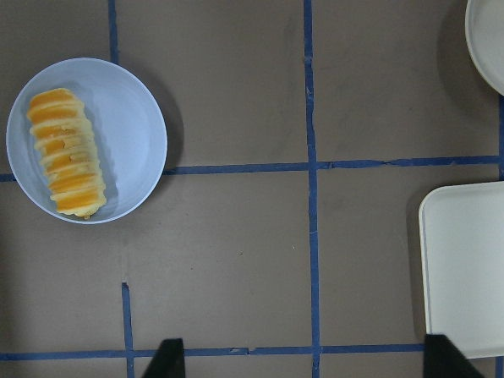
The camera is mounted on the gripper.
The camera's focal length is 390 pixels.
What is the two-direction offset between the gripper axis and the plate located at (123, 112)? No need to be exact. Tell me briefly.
You'd go 0.20 m to the left and 0.13 m up.
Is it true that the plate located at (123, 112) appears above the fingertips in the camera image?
Yes.
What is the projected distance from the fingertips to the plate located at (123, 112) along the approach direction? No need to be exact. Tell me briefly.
0.35 m more.
